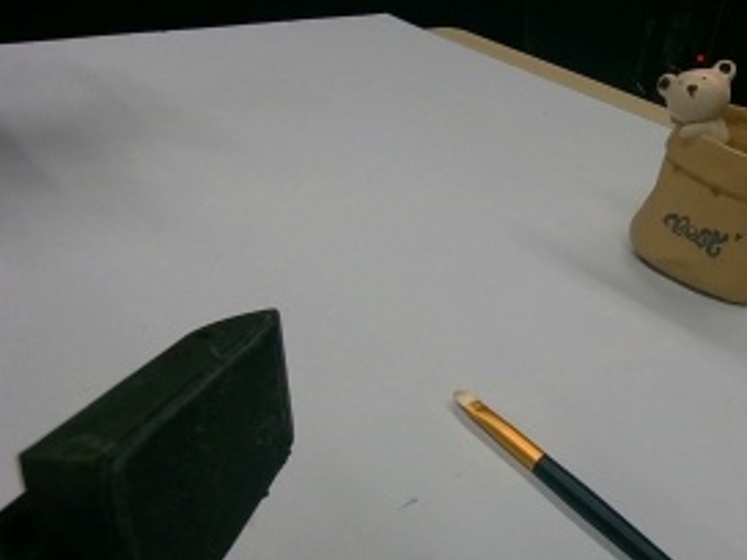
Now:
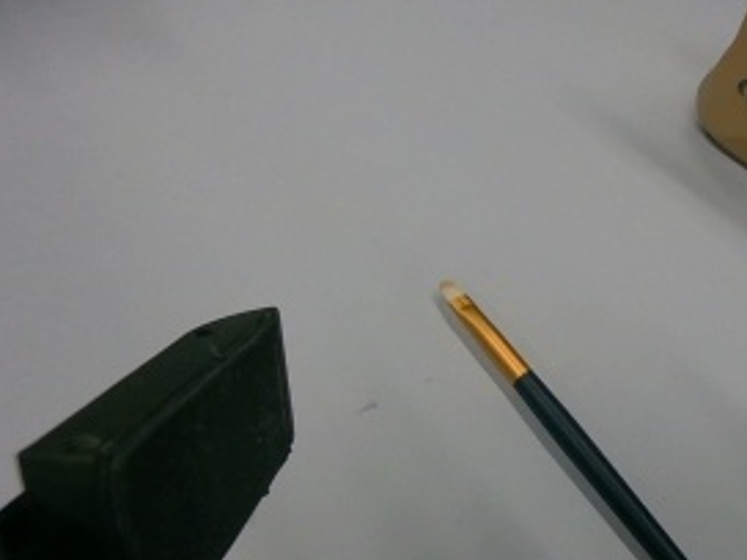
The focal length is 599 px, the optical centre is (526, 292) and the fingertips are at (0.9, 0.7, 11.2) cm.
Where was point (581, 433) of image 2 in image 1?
[599, 500]
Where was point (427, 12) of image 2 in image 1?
[392, 178]
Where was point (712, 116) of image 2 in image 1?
[645, 244]
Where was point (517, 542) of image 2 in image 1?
out of view
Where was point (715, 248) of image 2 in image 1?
[668, 345]
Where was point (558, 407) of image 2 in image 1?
[575, 481]
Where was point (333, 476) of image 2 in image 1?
out of view
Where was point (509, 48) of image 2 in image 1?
[467, 203]
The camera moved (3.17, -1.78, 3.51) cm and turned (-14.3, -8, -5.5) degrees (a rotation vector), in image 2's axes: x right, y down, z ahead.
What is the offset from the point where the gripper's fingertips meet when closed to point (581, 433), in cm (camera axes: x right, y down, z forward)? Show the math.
Same point in image 1: (599, 500)
Lens distortion: small
Without the rotation = (599, 500) rotated by (14.3, 8, 5.5) degrees = (667, 356)
Shift in x = 667 − 581 = 86 px
Pixels from centre = 667 − 526 = 141 px
Depth = (focal length × move right − pixels from centre × move ahead) ÷ shift = (599 × 3.17 − 141 × 3.51) ÷ 86 = (1898.83 − 494.91) ÷ 86 = 1403.92 ÷ 86 = 16.3 cm
Right of the camera = (x − centre x) × depth ÷ focal length = (581 − 526) × 16.3 ÷ 599 = 1.5 cm
Down from the camera = (y − centre y) × depth ÷ focal length = (433 − 292) × 16.3 ÷ 599 = 3.8 cm
From the fingertips = (right, down, depth) − fingertips = (1.5, 3.8, 16.3) − (0.9, 0.7, 11.2) = (0.6, 3.1, 5.1) cm
Between the fingers? no
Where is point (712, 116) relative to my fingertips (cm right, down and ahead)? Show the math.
Same point in image 1: (645, 244)
Lens distortion: small
Without the rotation = (645, 244) rotated by (14.3, 8, 5.5) degrees = (756, 99)
Shift in x = 756 − 712 = 44 px
Pixels from centre = 756 − 526 = 230 px
Depth = (focal length × move right − pixels from centre × move ahead) ÷ shift = (599 × 3.17 − 230 × 3.51) ÷ 44 = (1898.83 − 807.3) ÷ 44 = 1091.53 ÷ 44 = 24.8 cm
Right of the camera = (x − centre x) × depth ÷ focal length = (712 − 526) × 24.8 ÷ 599 = 7.7 cm
Down from the camera = (y − centre y) × depth ÷ focal length = (116 − 292) × 24.8 ÷ 599 = -7.3 cm
From the fingertips = (right, down, depth) − fingertips = (7.7, -7.3, 24.8) − (0.9, 0.7, 11.2) = (6.8, -8.0, 13.6) cm
Between the fingers? no
